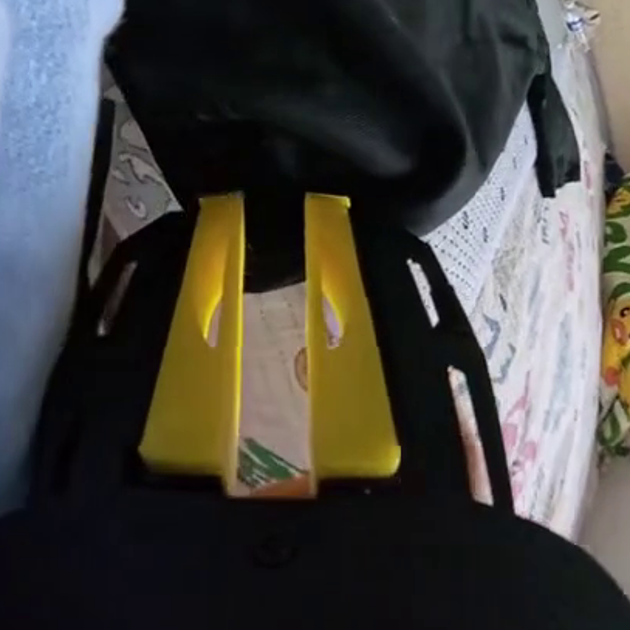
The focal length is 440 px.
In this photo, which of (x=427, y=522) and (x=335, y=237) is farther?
(x=335, y=237)

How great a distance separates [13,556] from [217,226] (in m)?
0.079

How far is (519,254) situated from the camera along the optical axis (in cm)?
42.5

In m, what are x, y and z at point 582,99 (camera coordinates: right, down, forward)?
(0.926, -0.663, 1.200)

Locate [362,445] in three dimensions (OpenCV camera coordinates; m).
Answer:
(0.008, 0.020, 0.068)

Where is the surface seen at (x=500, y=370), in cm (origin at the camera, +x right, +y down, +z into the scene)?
(16.7, 5.5, 38.4)

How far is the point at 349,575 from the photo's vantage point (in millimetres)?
50

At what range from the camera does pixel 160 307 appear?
82 mm

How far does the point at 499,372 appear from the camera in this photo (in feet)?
1.251

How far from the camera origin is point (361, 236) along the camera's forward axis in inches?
4.00

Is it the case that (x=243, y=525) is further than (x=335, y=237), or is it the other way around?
(x=335, y=237)

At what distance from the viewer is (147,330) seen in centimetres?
7.9

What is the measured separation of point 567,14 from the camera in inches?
48.94

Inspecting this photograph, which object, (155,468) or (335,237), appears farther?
(335,237)

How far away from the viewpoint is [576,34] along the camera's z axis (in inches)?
51.14

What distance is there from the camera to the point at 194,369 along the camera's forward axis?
75 mm

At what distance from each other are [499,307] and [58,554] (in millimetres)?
384

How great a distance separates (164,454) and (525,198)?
0.483 meters

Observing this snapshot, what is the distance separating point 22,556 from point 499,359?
0.389 metres
